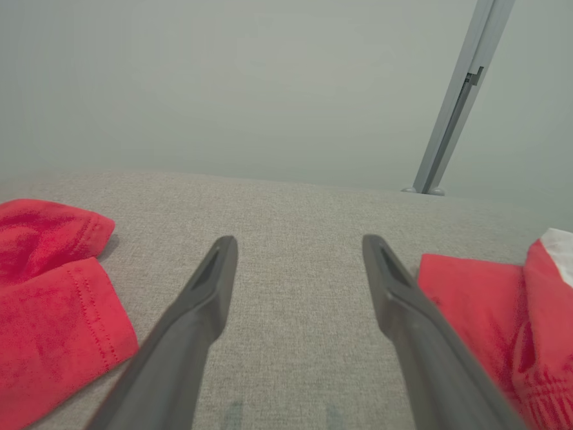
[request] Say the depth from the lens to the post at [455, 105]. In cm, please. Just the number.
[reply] 62
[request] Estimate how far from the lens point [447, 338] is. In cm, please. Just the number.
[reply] 6
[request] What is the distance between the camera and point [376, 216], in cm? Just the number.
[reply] 33
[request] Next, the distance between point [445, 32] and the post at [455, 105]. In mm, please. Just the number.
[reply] 140
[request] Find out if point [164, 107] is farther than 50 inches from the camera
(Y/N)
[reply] N.
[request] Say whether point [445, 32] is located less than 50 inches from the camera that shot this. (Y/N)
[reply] Y.
